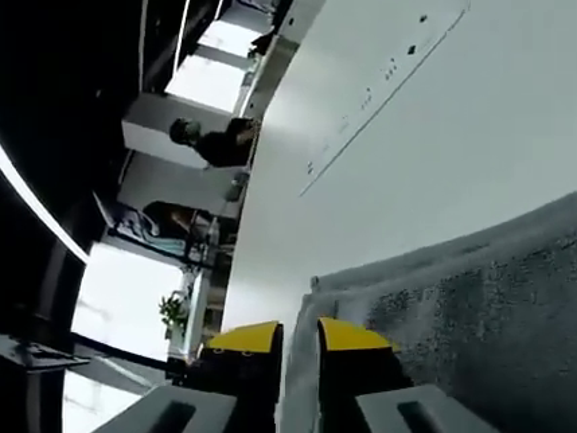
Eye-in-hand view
Operator: Along the viewing direction, how far away is pixel (197, 2)?
A. 8.56 m B. 17.08 m C. 4.29 m D. 2.15 m
Robot: C. 4.29 m
Operator: Estimate how far from the lens pixel (280, 272) is.
A. 0.79 m B. 0.37 m
Robot: B. 0.37 m
Operator: Give me the range from the camera to pixel (160, 273).
A. 2.35 m B. 4.20 m
Robot: B. 4.20 m
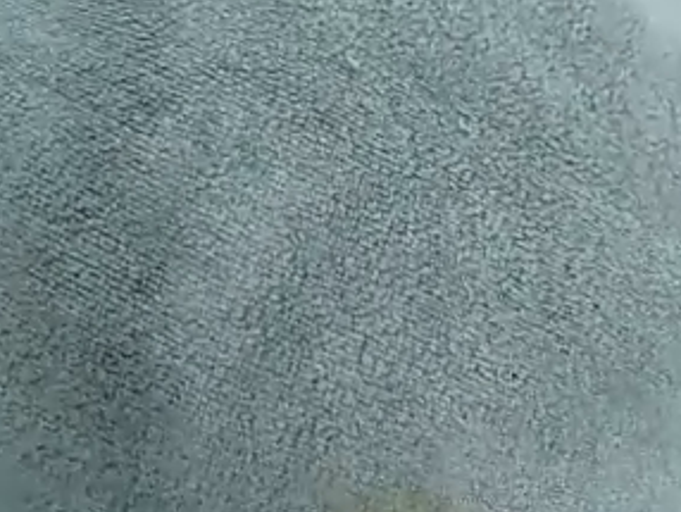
Operator: Along the viewing direction, how far away is pixel (201, 458)?
A. 0.25 m B. 0.10 m C. 0.16 m
Robot: B. 0.10 m
Operator: Estimate how far from the lens pixel (65, 456) is.
A. 0.03 m B. 0.10 m C. 0.06 m D. 0.02 m
Robot: B. 0.10 m
Operator: Give me the range from the camera to pixel (472, 353).
A. 0.08 m B. 0.11 m
Robot: B. 0.11 m
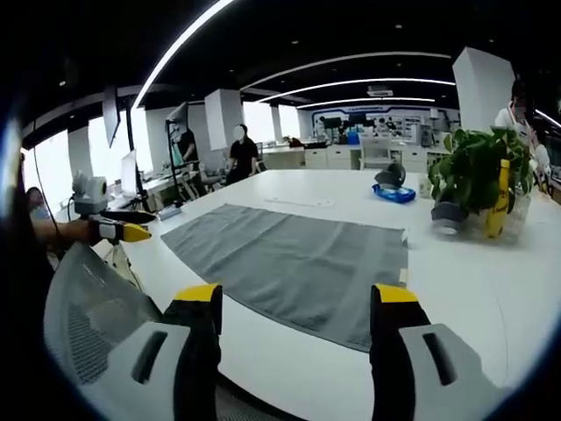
Operator: Along the viewing direction, how far away is pixel (386, 105)?
A. 9.59 m B. 18.25 m C. 5.04 m D. 2.64 m
Robot: C. 5.04 m
Operator: Estimate how far from the lens pixel (251, 98) is.
A. 5.14 m B. 24.59 m C. 11.25 m
Robot: A. 5.14 m
Operator: Give me the range from the camera to pixel (149, 133).
A. 6.16 m B. 11.26 m C. 3.37 m D. 20.57 m
Robot: C. 3.37 m
